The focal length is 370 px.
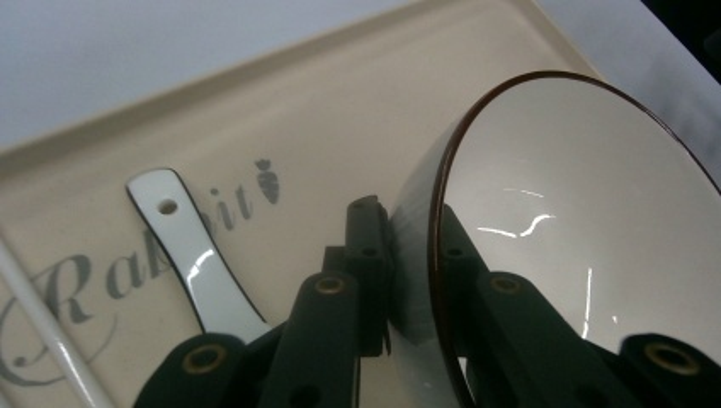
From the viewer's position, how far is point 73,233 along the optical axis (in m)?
0.12

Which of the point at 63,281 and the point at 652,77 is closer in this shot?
the point at 63,281

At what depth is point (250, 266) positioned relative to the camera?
0.14 metres

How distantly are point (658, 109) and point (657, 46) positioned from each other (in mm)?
95

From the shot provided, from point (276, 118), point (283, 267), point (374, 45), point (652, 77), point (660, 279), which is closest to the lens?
point (660, 279)

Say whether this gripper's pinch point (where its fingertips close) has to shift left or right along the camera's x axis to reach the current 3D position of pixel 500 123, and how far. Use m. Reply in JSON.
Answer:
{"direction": "right", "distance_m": 0.028}

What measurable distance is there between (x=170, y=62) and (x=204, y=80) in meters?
0.03

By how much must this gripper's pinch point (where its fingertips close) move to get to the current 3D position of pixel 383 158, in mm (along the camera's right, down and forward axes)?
(1, -30, 68)

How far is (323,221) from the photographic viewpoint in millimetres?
158

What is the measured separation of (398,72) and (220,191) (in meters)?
0.12

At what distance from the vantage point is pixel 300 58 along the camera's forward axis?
0.18m

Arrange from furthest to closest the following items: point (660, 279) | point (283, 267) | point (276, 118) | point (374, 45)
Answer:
point (374, 45)
point (276, 118)
point (283, 267)
point (660, 279)

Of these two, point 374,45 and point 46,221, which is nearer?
point 46,221

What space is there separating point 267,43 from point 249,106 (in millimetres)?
45

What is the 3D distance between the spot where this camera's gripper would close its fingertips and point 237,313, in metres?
0.06

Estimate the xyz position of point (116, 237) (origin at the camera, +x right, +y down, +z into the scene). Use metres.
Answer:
(-0.084, 0.011, 0.125)

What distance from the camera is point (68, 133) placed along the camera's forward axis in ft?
0.41

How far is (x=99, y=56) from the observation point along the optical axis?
0.497 ft

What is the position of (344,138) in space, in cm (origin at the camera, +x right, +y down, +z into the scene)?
(-0.8, -3.1, 17.7)

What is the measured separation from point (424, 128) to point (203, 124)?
0.11 metres

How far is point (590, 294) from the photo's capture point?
0.410 ft

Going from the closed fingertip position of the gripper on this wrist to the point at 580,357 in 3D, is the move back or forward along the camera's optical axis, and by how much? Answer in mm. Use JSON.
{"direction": "back", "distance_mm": 65}

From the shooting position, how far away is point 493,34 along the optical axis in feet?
0.86

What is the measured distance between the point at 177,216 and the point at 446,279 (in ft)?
0.34

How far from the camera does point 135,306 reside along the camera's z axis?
0.394 ft

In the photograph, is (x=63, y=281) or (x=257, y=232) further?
(x=257, y=232)

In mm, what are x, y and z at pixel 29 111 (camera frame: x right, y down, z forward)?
(-122, -34, 134)
